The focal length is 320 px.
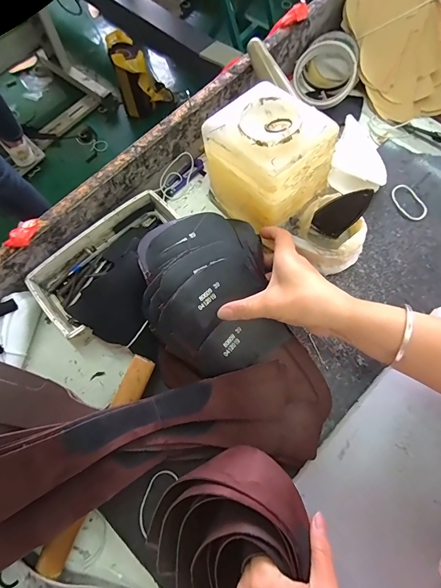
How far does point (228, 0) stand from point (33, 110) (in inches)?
36.44

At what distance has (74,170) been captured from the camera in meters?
1.32

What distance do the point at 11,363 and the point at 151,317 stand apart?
0.565 feet

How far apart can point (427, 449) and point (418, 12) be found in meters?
0.56

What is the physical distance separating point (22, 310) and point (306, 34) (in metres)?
0.55

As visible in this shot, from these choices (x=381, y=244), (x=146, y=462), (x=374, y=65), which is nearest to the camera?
(x=146, y=462)

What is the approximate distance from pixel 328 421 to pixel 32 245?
378 mm

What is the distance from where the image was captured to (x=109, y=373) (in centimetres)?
38.7

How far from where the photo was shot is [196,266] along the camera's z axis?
12.86 inches

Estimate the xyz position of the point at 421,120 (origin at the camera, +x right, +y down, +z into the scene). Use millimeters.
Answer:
(303, -263, 490)

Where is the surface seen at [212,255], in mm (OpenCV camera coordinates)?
(-8, -39, 330)

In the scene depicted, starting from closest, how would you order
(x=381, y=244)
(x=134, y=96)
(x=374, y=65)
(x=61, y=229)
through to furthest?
(x=61, y=229)
(x=381, y=244)
(x=374, y=65)
(x=134, y=96)

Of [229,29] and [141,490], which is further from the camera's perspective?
[229,29]

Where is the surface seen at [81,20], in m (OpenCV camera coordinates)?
(-0.654, -1.291, 1.529)

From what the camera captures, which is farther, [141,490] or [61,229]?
[61,229]

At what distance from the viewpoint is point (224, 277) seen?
32.7cm

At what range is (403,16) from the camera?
455 millimetres

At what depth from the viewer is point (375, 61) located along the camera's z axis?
1.566 ft

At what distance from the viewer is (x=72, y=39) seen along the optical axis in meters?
1.48

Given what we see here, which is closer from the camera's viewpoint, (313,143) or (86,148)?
(313,143)

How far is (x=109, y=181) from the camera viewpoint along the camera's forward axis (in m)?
0.38

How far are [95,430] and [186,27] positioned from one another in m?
1.48

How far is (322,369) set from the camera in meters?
0.37
